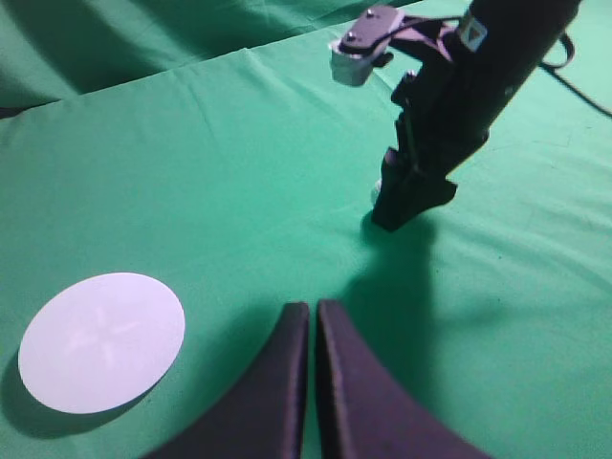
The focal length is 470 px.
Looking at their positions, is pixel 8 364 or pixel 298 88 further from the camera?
pixel 298 88

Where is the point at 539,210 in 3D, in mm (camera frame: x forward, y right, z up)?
(420, 207, 3)

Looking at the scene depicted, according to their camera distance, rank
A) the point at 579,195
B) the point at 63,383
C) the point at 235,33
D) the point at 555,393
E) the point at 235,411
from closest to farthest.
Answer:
the point at 235,411 < the point at 555,393 < the point at 63,383 < the point at 579,195 < the point at 235,33

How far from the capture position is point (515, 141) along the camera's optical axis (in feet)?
1.608

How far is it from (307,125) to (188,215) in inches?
7.01

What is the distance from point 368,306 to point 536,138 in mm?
271

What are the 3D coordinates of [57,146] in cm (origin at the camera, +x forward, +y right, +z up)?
(55.9, -29.2, 7.9)

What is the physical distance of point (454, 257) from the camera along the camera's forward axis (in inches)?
15.50

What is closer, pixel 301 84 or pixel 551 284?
pixel 551 284

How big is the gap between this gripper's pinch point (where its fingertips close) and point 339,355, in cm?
3.2

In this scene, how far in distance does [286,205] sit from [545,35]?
0.270m

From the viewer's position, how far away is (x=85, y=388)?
0.334m

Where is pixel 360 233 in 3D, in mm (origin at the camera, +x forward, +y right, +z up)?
(422, 49, -18)

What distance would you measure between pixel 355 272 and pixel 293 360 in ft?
1.016

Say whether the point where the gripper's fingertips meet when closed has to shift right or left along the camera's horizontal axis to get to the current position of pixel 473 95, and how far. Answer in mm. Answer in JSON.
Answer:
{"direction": "right", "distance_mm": 97}

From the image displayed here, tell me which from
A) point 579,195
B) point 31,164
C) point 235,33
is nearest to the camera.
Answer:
point 579,195

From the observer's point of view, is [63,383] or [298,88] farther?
[298,88]

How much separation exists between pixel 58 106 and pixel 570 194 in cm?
60.9

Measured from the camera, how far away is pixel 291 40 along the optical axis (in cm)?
69.8

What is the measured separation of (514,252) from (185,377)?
0.913 feet

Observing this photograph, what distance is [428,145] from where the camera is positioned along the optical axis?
1.051 feet

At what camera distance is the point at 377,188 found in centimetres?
44.8

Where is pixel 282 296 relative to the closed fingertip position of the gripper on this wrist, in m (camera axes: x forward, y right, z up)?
(0.262, -0.021, -0.036)

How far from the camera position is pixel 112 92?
0.637 metres

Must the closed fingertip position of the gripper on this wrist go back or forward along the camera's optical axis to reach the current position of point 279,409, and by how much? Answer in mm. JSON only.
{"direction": "back", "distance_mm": 49}

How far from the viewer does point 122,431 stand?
0.319m

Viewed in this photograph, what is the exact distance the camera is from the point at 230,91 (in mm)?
615
